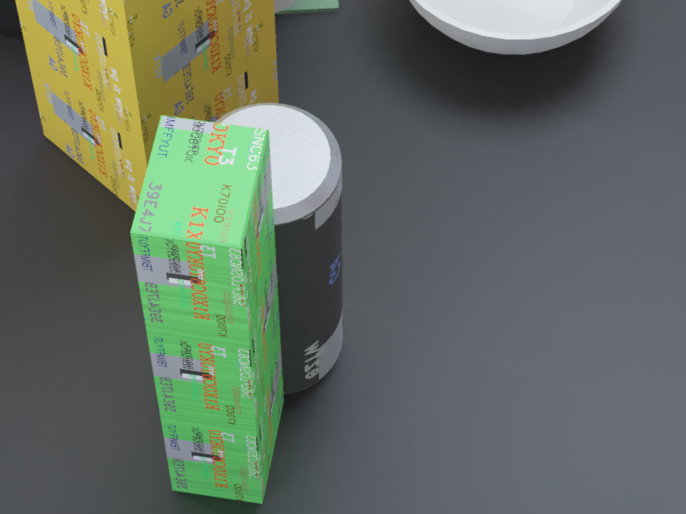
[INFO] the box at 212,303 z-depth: 27.4 inches.
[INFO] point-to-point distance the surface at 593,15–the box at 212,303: 11.0 inches.
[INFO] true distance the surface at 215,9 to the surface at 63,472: 7.6 inches.
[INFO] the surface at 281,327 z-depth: 31.5 inches.
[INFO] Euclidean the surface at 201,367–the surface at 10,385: 5.7 inches.
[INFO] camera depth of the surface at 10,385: 33.5 inches.
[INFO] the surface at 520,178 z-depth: 35.6 inches.
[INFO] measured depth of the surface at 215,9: 32.1 inches.
